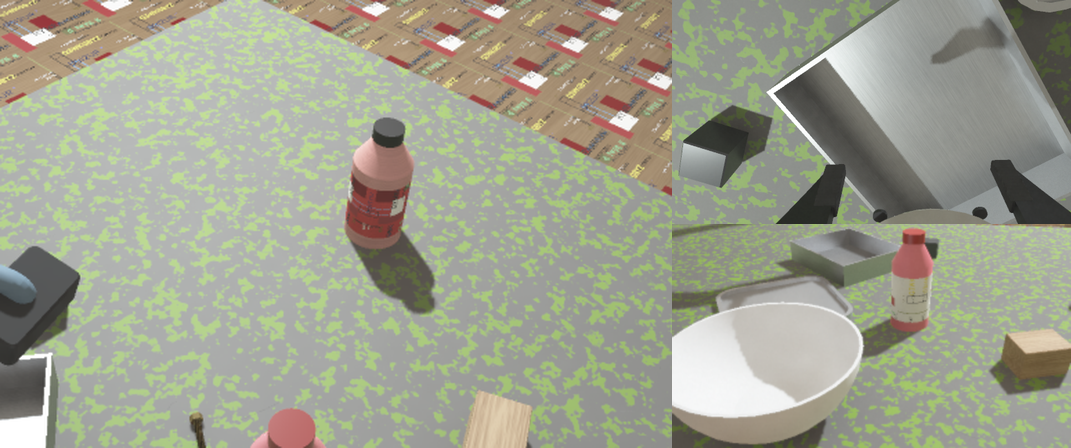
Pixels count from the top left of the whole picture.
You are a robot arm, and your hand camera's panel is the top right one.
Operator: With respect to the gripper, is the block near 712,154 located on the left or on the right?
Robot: The answer is left.
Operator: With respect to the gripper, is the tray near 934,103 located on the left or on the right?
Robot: The answer is right.
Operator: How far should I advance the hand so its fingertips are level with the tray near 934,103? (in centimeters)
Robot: 8.2 cm more.
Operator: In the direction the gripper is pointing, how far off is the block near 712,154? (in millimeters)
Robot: About 53 mm, forward only.
